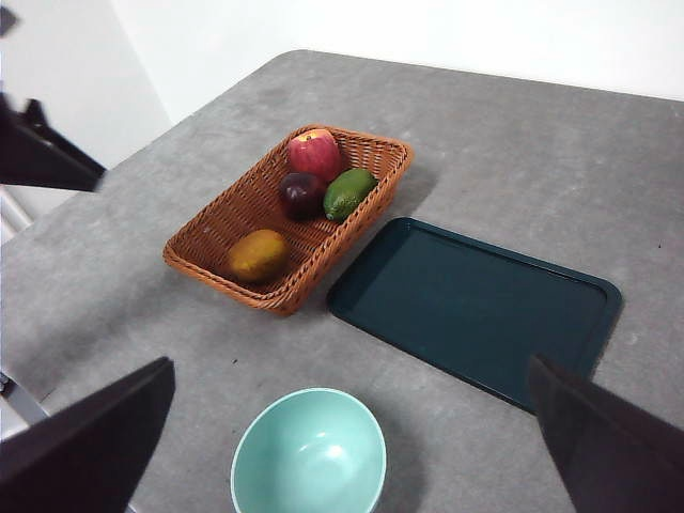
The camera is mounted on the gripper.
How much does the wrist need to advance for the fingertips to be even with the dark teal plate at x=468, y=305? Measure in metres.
0.340 metres.
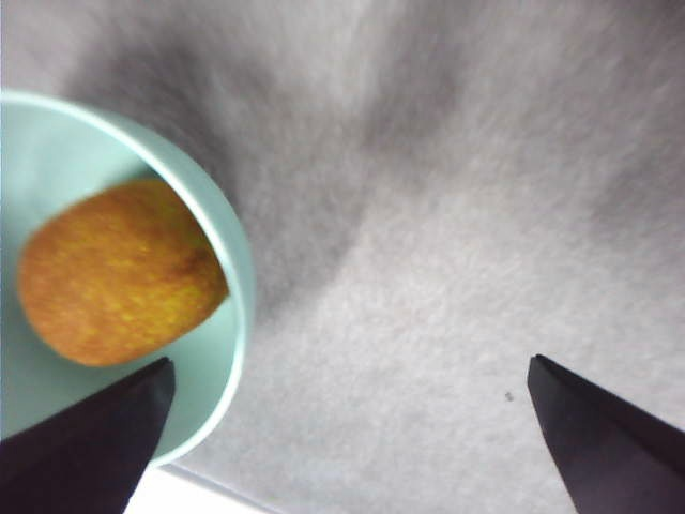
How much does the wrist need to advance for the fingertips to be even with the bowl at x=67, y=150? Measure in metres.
0.065 metres.
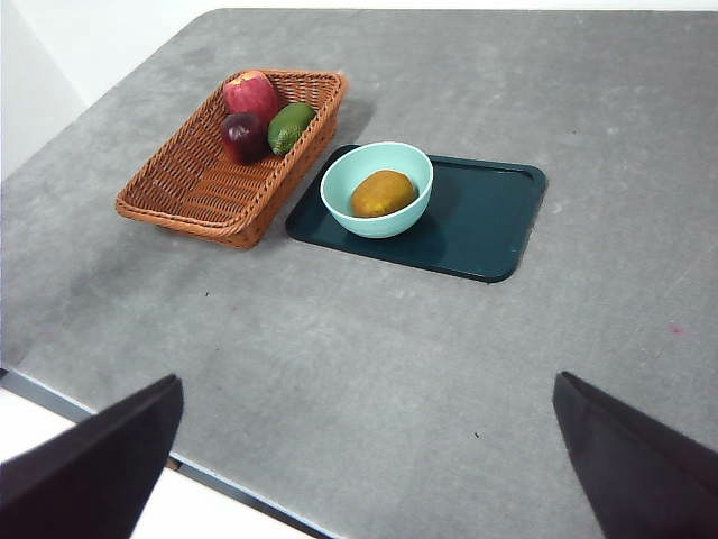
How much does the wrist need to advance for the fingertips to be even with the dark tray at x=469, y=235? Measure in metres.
0.401 metres.
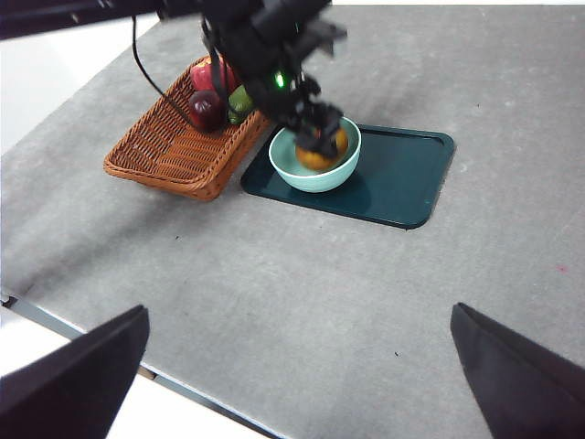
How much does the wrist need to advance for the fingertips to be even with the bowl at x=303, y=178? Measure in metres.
0.377 metres.
